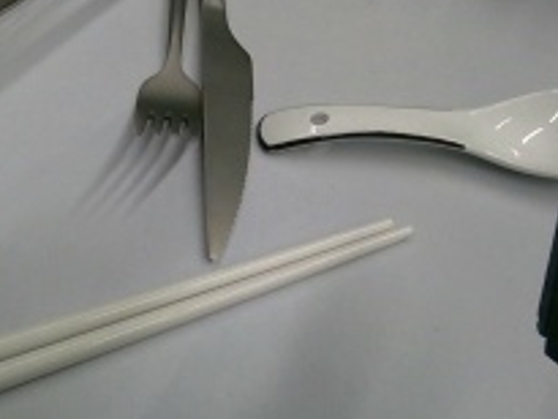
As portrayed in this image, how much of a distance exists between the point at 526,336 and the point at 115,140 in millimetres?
138

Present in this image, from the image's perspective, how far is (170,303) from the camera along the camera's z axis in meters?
0.162

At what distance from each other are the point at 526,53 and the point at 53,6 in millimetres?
203

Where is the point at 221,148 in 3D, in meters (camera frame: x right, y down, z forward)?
(-0.020, -0.021, 0.196)

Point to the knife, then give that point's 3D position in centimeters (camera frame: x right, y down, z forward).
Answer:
(224, 85), at (-2.0, -4.6, 21.5)

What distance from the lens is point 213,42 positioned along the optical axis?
22.9 centimetres

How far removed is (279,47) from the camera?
0.785ft

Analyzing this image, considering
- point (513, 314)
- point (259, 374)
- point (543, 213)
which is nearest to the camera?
point (259, 374)

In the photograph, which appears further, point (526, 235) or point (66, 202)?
point (526, 235)

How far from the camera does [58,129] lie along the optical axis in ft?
0.628

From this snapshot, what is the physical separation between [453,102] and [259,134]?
83 millimetres

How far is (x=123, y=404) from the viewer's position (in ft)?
0.469

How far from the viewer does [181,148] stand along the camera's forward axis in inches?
7.71

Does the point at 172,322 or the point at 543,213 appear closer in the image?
the point at 172,322

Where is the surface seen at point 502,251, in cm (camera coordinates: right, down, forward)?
(6.9, 1.3, 19.6)

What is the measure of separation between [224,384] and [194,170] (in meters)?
0.072

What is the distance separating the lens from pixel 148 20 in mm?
236

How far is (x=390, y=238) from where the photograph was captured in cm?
19.0
